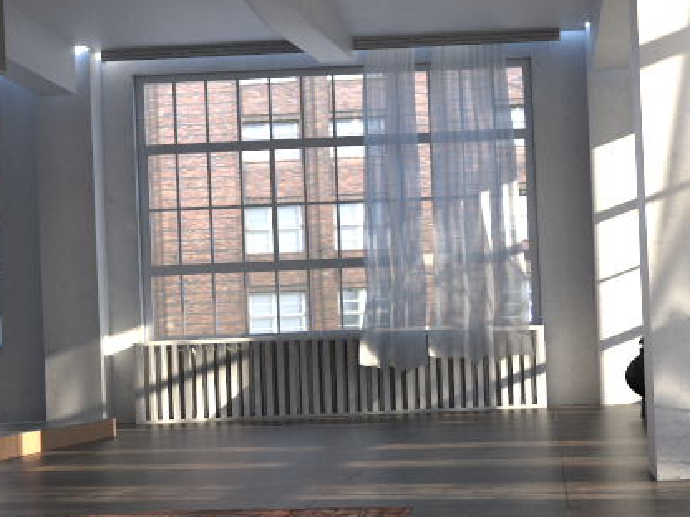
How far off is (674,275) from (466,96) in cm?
911

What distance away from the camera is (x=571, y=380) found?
15471 mm

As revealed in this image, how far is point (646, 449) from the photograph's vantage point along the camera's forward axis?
335 inches

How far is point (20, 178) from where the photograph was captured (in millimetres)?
16399

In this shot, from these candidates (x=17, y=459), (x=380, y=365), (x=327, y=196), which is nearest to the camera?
(x=17, y=459)

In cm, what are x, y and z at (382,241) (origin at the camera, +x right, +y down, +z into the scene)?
(40, -18, 1569)

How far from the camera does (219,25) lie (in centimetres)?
1501

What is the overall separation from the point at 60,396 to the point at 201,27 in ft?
13.6

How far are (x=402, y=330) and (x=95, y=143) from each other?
12.7ft

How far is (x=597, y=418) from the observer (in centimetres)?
1239

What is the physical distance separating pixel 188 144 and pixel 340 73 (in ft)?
5.93

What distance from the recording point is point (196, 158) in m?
16.1

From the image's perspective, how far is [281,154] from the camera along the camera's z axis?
16.0 m

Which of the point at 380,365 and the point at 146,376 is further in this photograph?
the point at 146,376

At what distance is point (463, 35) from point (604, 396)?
4.08 meters

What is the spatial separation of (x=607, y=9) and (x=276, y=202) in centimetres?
491

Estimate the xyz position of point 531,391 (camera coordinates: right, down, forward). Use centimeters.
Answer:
(195, 139, 1520)

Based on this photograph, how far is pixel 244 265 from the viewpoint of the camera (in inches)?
630

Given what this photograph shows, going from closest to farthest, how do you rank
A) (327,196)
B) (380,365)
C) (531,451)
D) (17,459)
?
(531,451) → (17,459) → (380,365) → (327,196)

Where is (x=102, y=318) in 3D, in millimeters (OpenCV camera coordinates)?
(-2545, 650, 15926)

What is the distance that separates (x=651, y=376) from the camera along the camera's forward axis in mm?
6762

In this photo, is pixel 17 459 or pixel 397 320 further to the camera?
pixel 397 320
